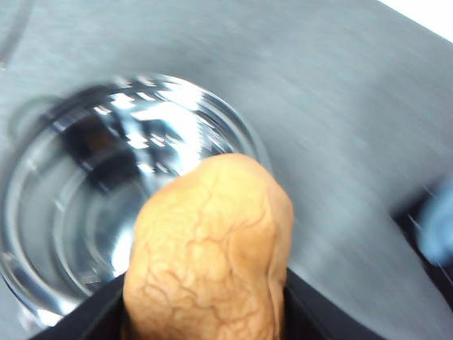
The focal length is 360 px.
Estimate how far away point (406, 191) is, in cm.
44.3
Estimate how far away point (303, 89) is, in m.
0.51
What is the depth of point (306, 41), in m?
0.54
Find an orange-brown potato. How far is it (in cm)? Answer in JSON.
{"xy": [206, 277], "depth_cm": 8.8}
